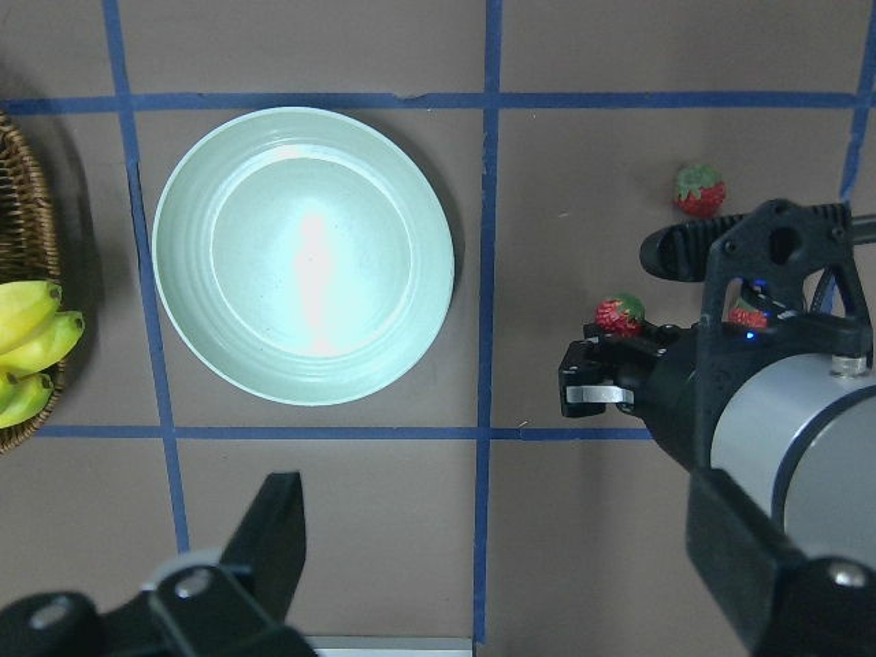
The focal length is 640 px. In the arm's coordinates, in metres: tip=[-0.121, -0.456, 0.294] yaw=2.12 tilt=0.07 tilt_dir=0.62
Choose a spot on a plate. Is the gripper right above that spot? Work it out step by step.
Plate: at (303, 247)
Going straight down, the gripper lands at: (472, 264)
Offset right in the picture: about -0.115 m
Offset up in the picture: about 0.015 m
Picture right, in the arm's axes = (cos(yaw), sin(yaw)) = (cos(2.12), sin(2.12)) = (-0.522, 0.853)
Picture up, in the arm's axes = (-sin(yaw), cos(yaw)) = (-0.853, -0.522)
Move = offset right * picture right + offset up * picture up = -0.115 * (-0.522, 0.853) + 0.015 * (-0.853, -0.522) = (0.047, -0.106) m
Goal = tip + move = (-0.121, -0.456) + (0.047, -0.106) = (-0.074, -0.562) m
Distance to move = sqrt(0.047^2 + (-0.106)^2) = 0.116 m
Lined up (within 0.02 m)? 0.116 >= 0.02, so no
